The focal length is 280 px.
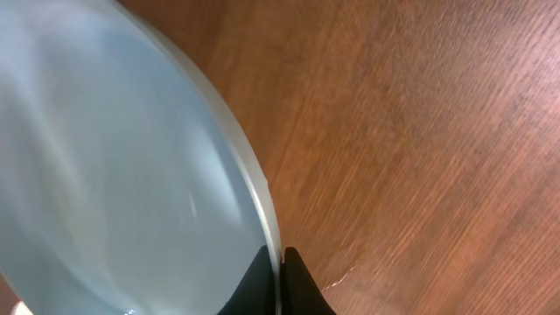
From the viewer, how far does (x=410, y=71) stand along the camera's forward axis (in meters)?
0.18

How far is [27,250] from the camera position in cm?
15.2

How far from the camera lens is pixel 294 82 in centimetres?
20.4

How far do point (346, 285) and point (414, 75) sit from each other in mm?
174

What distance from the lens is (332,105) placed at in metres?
0.20

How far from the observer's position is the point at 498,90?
171mm

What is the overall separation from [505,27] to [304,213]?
6.95 inches

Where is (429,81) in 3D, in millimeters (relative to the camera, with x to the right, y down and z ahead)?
(97, -48, 180)

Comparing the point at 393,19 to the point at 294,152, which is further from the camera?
the point at 294,152

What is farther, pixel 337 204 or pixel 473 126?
pixel 337 204

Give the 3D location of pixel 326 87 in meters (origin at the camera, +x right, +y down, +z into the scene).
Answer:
(0.035, -0.048, 0.199)

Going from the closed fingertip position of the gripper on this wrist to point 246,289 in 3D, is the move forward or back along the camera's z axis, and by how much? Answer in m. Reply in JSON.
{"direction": "back", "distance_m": 0.030}

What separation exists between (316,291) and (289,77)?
0.543 ft

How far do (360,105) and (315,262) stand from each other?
13.5 cm

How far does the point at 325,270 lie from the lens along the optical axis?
24.1cm

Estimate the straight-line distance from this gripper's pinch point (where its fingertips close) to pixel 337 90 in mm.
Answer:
137

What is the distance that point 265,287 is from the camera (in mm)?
66

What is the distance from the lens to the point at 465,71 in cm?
17.3

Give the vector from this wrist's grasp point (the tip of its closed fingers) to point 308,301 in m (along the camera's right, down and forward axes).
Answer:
(0.007, -0.004, -0.035)

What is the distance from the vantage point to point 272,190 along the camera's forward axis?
0.765 ft

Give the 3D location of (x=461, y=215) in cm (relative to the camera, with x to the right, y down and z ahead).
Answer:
(12.9, 4.1, 19.7)

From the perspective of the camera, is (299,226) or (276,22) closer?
(276,22)

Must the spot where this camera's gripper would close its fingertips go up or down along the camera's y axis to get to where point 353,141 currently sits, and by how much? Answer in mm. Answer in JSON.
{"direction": "up", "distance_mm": 46}

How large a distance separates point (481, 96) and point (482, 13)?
4.8 cm

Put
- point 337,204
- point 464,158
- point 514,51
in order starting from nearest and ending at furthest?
1. point 514,51
2. point 464,158
3. point 337,204

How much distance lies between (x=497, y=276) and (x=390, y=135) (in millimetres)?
129

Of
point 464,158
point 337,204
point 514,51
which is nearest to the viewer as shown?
point 514,51
